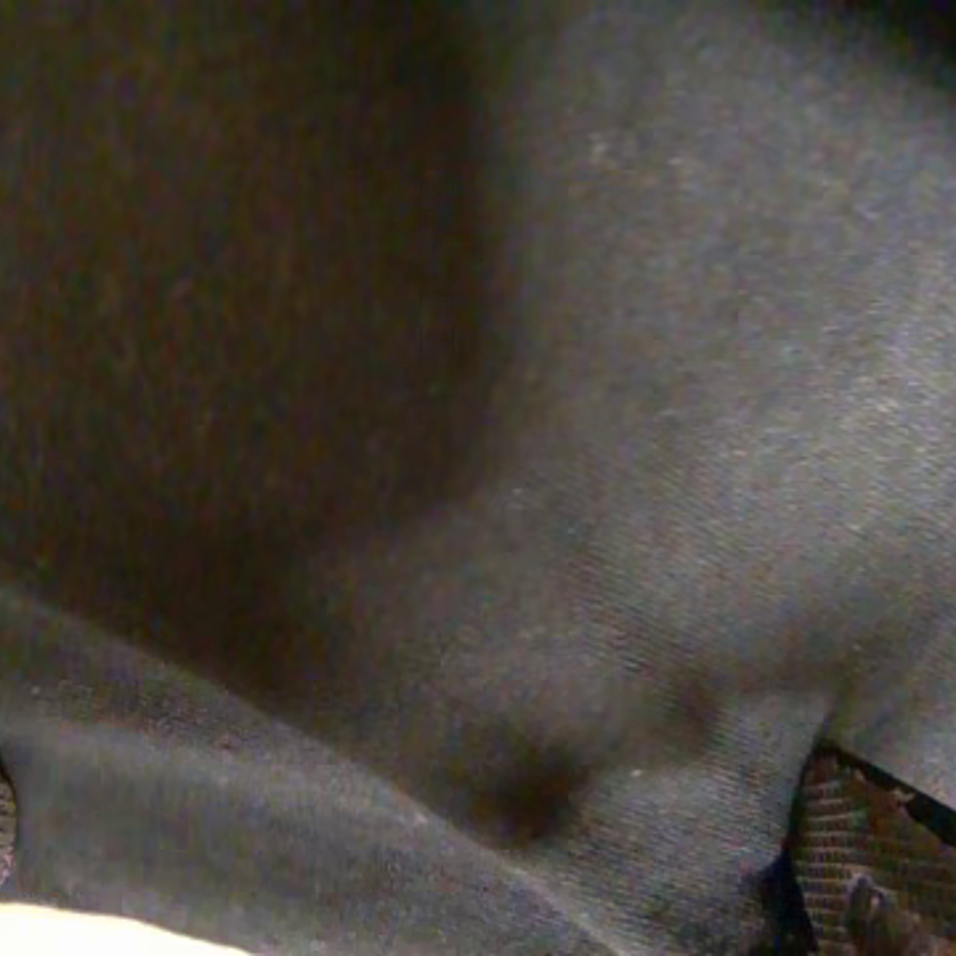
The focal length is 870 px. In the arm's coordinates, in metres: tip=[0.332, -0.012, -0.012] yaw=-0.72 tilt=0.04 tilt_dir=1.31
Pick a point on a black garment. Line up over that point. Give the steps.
Black garment: pixel (402, 415)
Where the gripper would land: (392, 785)
Error right in the image ≈ 0.001 m
Error up in the image ≈ 0.043 m
Image right, in the arm's axes = (cos(yaw), sin(yaw)) = (cos(-0.72), sin(-0.72)) = (0.752, -0.659)
Image up, in the arm's axes = (-sin(yaw), cos(yaw)) = (0.659, 0.752)
Move = error right × image right + error up × image up = 0.001 × (0.752, -0.659) + 0.043 × (0.659, 0.752) = (0.029, 0.032) m
Goal = tip + move = (0.332, -0.012) + (0.029, 0.032) = (0.361, 0.020) m
Length of the move = √(0.029² + 0.032²) = 0.043 m
Lined up before moving (within 0.02 m)? 0.043 ≥ 0.02, so no
